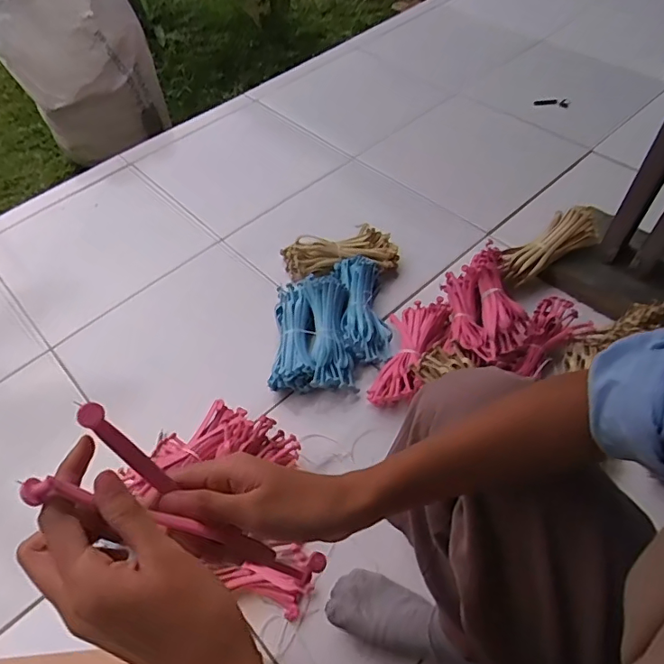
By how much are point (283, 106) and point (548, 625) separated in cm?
139.7

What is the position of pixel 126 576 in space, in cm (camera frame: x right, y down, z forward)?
(-9.2, 11.0, 23.0)

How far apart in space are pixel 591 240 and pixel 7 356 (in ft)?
3.542

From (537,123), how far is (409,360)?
803mm

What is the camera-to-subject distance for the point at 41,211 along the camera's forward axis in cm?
113.1

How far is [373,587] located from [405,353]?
0.353 meters

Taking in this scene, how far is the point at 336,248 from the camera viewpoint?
3.128 feet

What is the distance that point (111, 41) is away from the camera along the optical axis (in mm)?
1314

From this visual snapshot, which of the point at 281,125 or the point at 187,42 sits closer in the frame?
the point at 281,125

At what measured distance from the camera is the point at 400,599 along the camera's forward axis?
62.2 cm

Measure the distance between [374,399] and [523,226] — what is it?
2.714 ft

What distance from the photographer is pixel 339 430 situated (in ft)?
2.834

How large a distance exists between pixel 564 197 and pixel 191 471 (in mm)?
1199

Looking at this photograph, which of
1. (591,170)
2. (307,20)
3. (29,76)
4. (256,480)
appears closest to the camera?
(256,480)

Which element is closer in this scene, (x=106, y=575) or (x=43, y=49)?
(x=106, y=575)

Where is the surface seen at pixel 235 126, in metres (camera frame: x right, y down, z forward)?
(-0.277, -0.592, 1.473)

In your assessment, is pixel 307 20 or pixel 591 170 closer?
pixel 591 170

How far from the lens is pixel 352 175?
1132 millimetres

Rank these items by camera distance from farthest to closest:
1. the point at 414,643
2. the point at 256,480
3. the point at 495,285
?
the point at 495,285 → the point at 414,643 → the point at 256,480

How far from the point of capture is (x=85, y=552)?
233mm

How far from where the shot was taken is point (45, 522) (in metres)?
0.238

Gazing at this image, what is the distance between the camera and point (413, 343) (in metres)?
0.835

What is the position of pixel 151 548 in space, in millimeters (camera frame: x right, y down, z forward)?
(-85, 101, 238)
